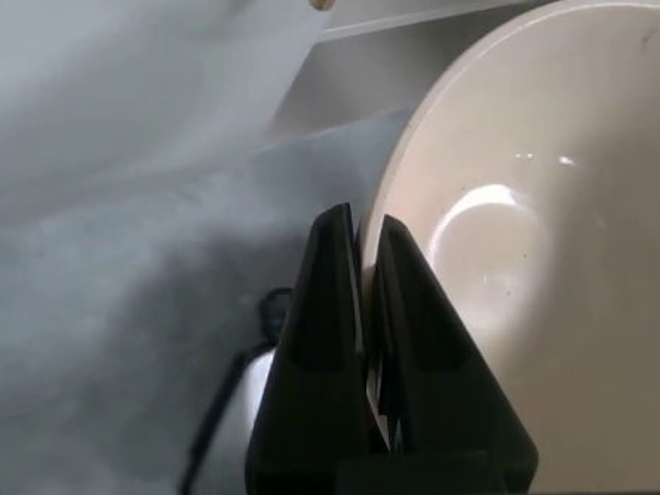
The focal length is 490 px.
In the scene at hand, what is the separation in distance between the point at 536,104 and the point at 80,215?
0.661m

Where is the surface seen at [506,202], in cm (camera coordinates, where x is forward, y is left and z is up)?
(17.2, -6.3, 1.6)

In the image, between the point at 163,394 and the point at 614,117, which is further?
the point at 163,394

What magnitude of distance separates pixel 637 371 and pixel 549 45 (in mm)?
112

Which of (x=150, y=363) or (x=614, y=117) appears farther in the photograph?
(x=150, y=363)

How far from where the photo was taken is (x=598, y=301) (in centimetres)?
17.3

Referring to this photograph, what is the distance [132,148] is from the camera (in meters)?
0.401

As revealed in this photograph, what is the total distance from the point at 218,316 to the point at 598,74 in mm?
645

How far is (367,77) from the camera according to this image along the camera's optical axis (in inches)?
26.04

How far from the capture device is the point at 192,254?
0.710 metres

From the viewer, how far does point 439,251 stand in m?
0.167

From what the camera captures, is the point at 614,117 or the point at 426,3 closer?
the point at 614,117

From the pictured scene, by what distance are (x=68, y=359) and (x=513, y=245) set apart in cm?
65.7

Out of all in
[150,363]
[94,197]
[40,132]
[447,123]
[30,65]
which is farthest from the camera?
[150,363]

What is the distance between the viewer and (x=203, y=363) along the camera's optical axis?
2.327 feet

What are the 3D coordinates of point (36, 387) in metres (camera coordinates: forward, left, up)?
(0.639, 0.396, -0.189)

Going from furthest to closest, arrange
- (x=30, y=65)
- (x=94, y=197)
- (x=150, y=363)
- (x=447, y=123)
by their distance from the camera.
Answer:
(x=150, y=363) > (x=94, y=197) > (x=30, y=65) > (x=447, y=123)

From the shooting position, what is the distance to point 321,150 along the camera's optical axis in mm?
778

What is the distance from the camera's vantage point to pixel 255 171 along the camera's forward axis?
745mm

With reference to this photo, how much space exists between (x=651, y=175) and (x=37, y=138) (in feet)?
1.096

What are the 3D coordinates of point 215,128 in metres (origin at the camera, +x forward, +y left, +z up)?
(0.427, 0.101, 0.106)

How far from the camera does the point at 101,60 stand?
238 mm

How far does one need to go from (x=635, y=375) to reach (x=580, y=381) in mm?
17
